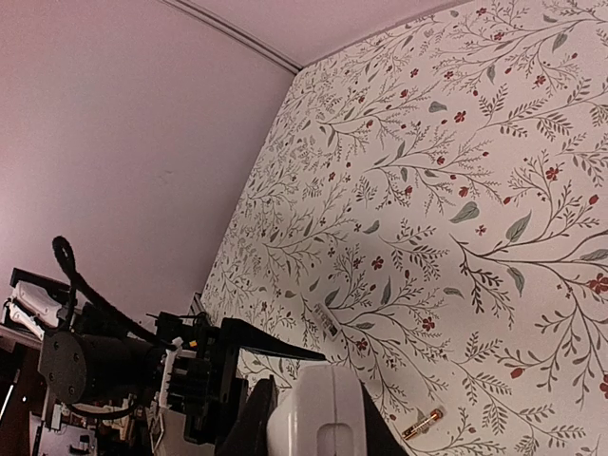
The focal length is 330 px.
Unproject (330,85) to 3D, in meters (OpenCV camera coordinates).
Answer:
(0.053, -0.304, 0.656)

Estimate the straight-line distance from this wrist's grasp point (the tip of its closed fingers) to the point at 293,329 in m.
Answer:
0.380

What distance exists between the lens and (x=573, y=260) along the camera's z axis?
19.1cm

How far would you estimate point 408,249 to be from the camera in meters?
0.342

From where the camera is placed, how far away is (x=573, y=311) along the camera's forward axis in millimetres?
179

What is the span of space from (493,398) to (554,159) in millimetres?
212

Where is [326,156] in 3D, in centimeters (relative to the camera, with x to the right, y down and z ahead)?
(3.6, -12.3, 55.8)

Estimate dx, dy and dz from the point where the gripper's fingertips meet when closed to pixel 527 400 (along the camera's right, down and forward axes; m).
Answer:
(0.167, 0.079, 0.088)

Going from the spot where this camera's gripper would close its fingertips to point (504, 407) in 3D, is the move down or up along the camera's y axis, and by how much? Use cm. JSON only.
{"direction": "down", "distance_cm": 8.9}

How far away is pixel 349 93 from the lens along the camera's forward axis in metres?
0.574

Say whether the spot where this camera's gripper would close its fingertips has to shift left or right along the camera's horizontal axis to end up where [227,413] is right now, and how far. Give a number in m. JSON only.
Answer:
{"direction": "left", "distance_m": 0.069}

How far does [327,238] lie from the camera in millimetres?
471

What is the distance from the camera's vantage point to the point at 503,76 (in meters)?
0.295

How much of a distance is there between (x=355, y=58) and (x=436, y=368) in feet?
1.924

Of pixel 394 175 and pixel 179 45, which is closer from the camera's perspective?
pixel 394 175

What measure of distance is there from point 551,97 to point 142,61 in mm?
879

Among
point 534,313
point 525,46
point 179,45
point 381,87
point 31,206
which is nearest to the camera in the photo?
point 534,313

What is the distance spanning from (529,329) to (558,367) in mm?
40

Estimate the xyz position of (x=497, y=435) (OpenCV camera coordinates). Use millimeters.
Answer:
(151, 165, 187)

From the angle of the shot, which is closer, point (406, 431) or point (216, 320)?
point (406, 431)

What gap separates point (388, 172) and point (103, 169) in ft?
2.308

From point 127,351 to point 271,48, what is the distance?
2.864 ft

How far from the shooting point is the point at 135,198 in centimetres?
77.3

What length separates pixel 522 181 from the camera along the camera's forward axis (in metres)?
0.250

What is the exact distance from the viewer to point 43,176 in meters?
0.635

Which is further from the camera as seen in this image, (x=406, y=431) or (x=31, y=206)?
(x=31, y=206)

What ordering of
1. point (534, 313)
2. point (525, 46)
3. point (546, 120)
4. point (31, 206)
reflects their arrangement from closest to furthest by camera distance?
point (534, 313) < point (546, 120) < point (525, 46) < point (31, 206)
